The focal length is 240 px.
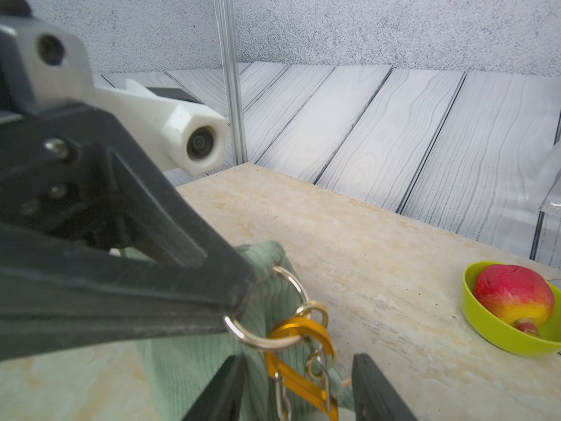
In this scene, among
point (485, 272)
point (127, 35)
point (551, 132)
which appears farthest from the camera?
point (127, 35)

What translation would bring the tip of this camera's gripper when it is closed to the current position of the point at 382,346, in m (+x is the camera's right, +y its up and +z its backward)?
(0.105, -0.084, -0.153)

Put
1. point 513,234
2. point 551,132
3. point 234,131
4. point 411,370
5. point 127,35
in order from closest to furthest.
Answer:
point 411,370 < point 551,132 < point 513,234 < point 127,35 < point 234,131

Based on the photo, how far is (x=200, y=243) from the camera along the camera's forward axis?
0.232ft

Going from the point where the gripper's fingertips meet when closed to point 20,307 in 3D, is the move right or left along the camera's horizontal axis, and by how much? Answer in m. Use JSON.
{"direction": "left", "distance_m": 0.063}

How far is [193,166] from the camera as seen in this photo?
138 millimetres

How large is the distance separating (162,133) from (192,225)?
0.07 m

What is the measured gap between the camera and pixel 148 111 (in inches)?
4.69

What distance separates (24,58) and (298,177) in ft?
1.92

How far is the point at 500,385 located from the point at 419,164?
1.135 ft

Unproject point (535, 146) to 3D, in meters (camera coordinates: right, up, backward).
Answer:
(0.395, 0.093, -0.342)

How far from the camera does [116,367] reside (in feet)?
0.78

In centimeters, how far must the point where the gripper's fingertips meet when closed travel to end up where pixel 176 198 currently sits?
7.3

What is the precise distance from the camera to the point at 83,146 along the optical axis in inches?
2.89

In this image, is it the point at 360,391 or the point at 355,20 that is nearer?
the point at 360,391

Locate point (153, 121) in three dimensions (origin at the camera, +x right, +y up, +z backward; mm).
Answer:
(-61, 40, -122)

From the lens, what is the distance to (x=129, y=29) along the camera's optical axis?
51.2cm

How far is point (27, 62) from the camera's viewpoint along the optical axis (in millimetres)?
71

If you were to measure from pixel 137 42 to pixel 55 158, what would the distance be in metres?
0.60

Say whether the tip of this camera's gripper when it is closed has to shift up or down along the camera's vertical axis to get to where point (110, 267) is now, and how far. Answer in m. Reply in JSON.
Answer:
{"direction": "up", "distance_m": 0.044}

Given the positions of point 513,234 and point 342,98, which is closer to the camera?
point 513,234

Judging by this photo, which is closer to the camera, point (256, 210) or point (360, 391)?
point (360, 391)

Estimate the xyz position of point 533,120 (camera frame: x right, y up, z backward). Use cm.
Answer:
(38.6, 12.9, -33.9)

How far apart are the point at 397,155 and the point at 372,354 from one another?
14.46 inches

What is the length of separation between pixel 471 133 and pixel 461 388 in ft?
1.22

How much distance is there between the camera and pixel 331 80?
0.53m

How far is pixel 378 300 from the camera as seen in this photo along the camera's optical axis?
11.65 inches
